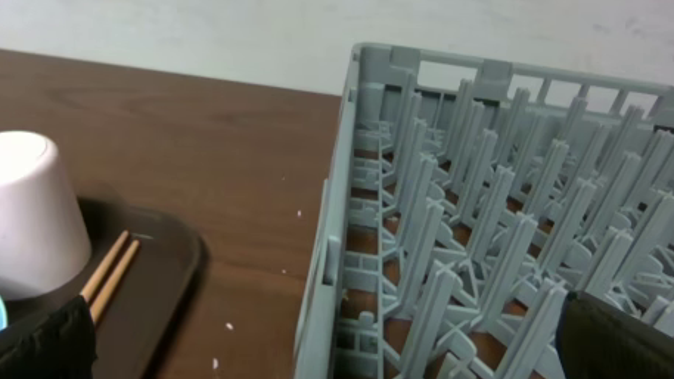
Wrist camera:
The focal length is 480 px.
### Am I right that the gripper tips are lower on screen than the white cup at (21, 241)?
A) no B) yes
B

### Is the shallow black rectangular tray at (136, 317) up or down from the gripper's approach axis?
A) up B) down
B

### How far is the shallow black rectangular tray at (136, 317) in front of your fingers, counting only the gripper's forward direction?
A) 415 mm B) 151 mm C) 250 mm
B

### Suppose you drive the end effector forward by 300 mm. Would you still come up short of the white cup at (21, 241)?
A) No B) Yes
A

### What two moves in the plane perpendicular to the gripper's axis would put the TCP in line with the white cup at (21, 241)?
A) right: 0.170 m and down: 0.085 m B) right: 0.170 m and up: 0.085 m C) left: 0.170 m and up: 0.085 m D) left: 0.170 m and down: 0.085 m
D

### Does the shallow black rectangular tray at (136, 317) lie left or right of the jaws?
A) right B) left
B

